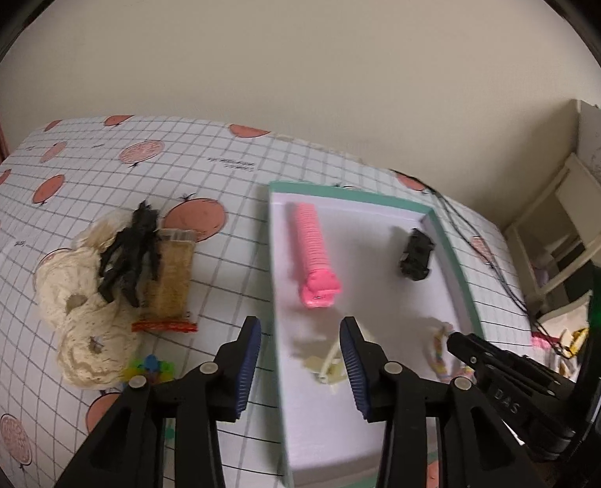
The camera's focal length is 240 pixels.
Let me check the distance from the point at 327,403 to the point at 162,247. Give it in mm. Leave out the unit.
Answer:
189
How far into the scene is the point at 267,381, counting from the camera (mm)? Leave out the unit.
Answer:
165
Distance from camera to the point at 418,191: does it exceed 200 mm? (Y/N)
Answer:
Y
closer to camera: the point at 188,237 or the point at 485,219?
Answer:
point at 188,237
